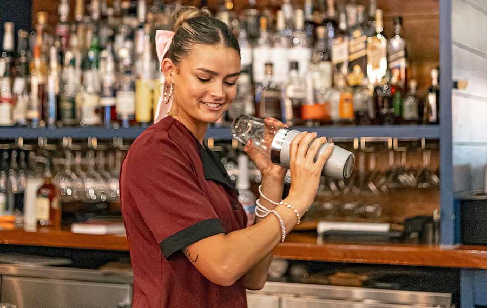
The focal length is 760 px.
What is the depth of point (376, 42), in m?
2.939
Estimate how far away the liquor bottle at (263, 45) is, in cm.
310.7
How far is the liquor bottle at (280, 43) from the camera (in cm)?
309.2
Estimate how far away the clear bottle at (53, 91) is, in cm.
341.0
